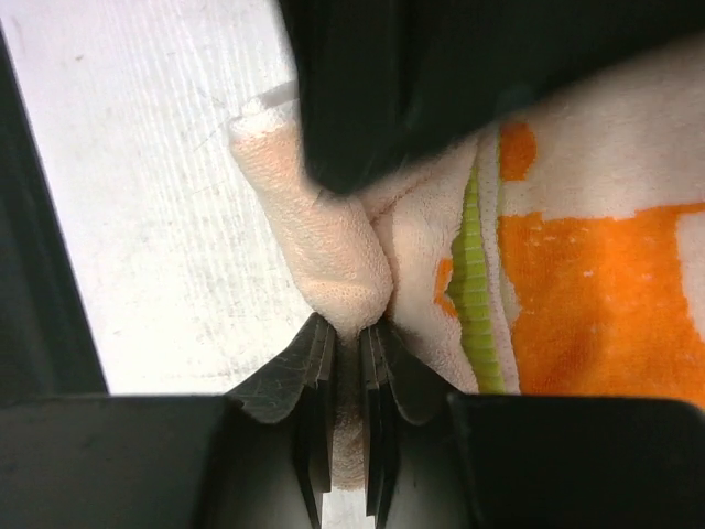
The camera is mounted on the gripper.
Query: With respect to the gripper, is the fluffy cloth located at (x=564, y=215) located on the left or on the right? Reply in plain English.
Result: Confirmed: right.
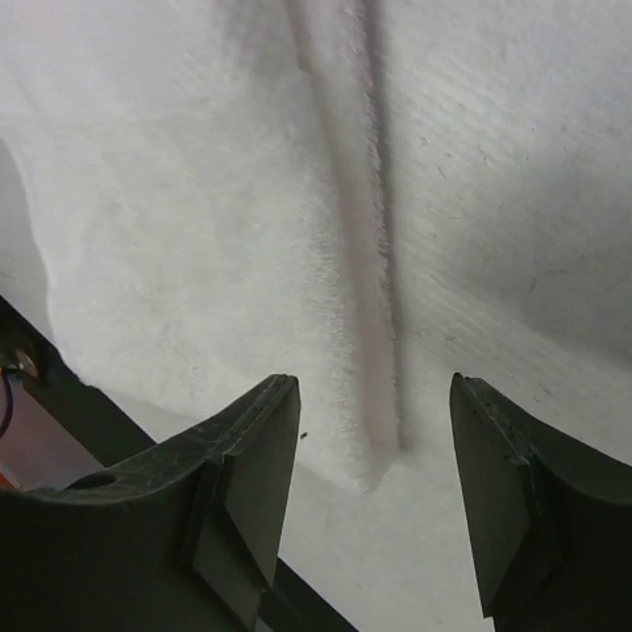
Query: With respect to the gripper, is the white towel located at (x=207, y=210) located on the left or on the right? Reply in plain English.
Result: Confirmed: left.
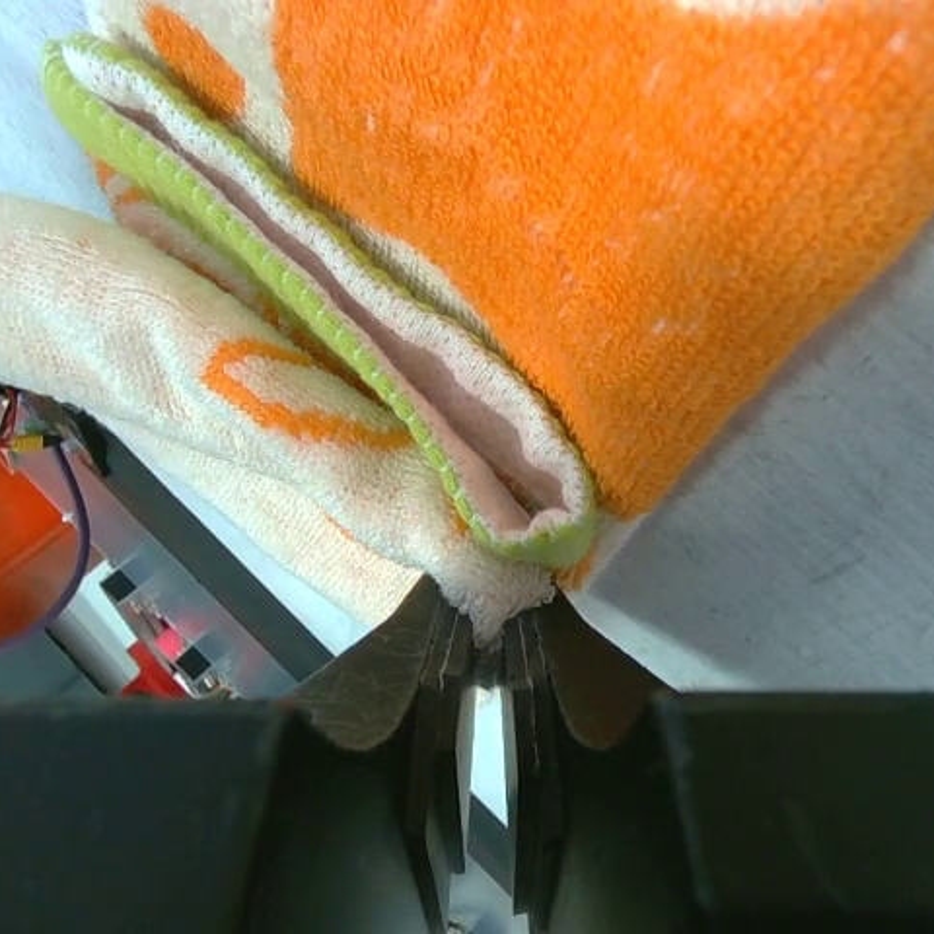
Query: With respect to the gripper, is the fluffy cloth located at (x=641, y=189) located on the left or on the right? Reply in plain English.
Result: Confirmed: right.
